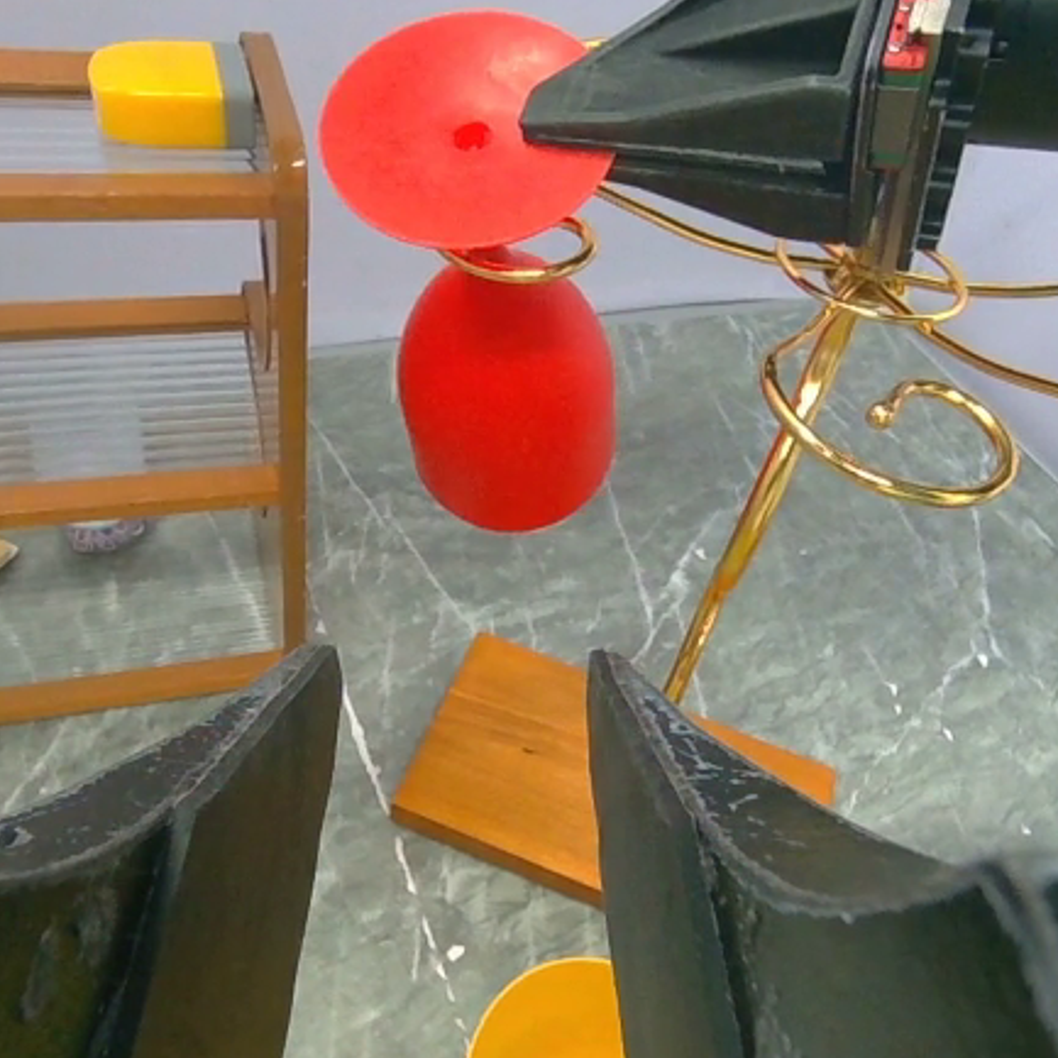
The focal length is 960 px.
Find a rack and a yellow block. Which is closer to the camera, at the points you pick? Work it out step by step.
Rack: at (235, 445), depth ≈ 44.5 cm
Yellow block: at (157, 91), depth ≈ 31.2 cm
Compare the depths: 31.2 < 44.5
Closer: yellow block
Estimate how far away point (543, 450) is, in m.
0.324
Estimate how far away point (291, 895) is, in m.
0.117
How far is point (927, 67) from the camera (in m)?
0.184
